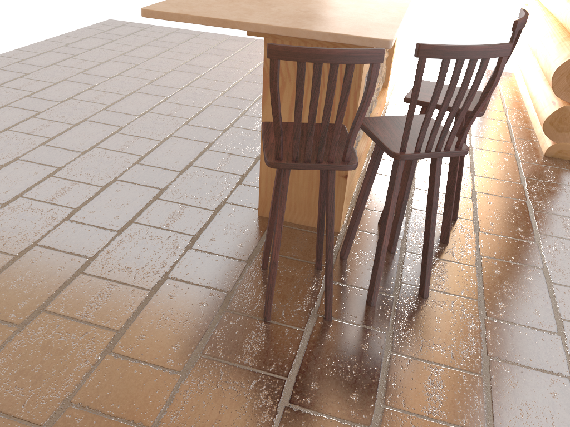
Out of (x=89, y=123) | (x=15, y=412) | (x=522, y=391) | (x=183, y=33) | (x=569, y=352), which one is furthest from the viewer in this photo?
(x=183, y=33)

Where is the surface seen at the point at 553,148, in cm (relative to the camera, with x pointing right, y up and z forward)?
(228, 55, 419)

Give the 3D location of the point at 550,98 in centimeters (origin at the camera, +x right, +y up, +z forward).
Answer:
(231, 100, 429)

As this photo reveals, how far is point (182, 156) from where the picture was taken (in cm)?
383

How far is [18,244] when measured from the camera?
279cm

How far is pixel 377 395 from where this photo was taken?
2.08 metres

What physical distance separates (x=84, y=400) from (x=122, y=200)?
1542 millimetres

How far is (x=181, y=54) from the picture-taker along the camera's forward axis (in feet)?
20.3

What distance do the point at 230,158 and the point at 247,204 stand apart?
69cm

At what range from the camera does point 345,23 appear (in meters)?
2.32

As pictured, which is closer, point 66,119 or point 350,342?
point 350,342

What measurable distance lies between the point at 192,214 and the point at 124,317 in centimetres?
95

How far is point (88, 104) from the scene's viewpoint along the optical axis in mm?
4617

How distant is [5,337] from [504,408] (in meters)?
2.19

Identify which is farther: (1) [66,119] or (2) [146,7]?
(1) [66,119]

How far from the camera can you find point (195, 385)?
2.06m

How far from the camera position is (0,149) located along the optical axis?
3.75m

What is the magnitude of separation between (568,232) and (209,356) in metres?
2.49

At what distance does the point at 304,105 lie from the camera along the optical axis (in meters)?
2.71

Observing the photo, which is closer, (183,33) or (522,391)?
(522,391)

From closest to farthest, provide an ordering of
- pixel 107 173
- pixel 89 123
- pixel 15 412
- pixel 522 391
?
pixel 15 412
pixel 522 391
pixel 107 173
pixel 89 123

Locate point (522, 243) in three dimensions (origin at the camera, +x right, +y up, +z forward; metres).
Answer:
(1.49, -0.19, 3.10)

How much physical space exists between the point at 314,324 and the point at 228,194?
1.31 metres
